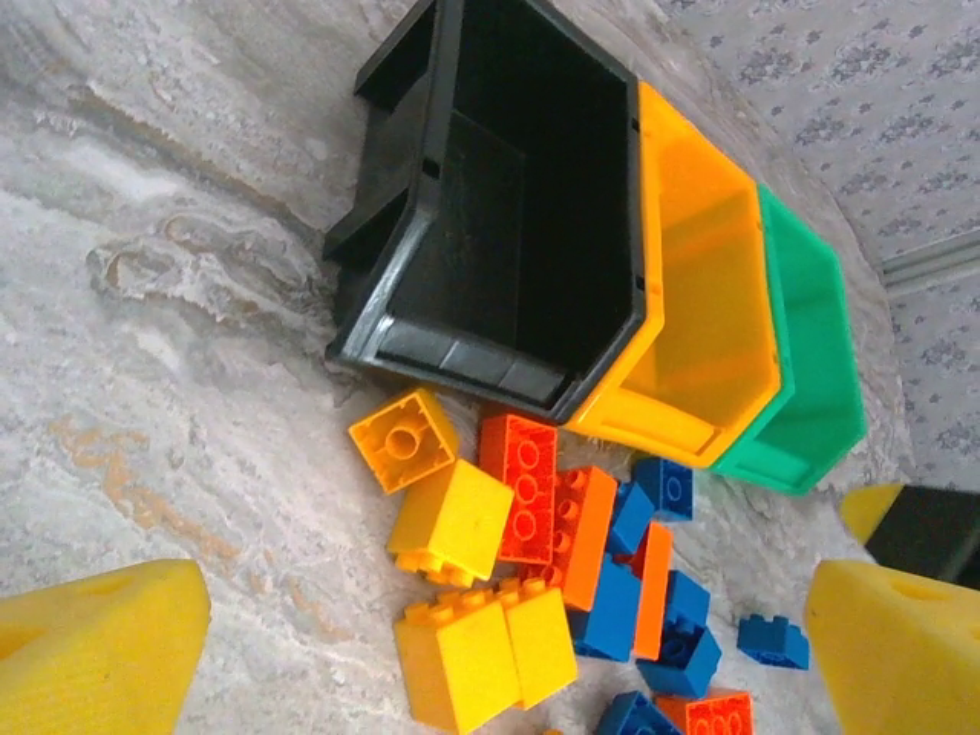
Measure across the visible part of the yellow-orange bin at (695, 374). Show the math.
True size ≈ 18.4 cm
Opposite edges: (662, 455), (726, 156)
Apparent size = √((726 − 662)² + (455 − 156)²) = 306 px
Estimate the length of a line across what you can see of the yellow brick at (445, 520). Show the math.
True size ≈ 4.1 cm
Opposite edges: (403, 506), (499, 539)
Apparent size = √((499 − 403)² + (539 − 506)²) = 102 px
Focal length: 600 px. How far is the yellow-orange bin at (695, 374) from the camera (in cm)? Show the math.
Distance from the camera = focal length × true size ÷ apparent size = 600 × 18.4 ÷ 306 = 36.1 cm
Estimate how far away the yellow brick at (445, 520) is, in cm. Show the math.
Distance from the camera = focal length × true size ÷ apparent size = 600 × 4.1 ÷ 102 = 24.1 cm
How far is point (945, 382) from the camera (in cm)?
76.9
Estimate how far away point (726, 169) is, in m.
0.363
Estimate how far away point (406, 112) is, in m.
0.227
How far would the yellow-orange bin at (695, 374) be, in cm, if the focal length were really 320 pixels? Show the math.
Distance from the camera = focal length × true size ÷ apparent size = 320 × 18.4 ÷ 306 = 19.2 cm
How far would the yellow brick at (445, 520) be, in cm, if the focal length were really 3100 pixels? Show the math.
Distance from the camera = focal length × true size ÷ apparent size = 3100 × 4.1 ÷ 102 = 124.6 cm
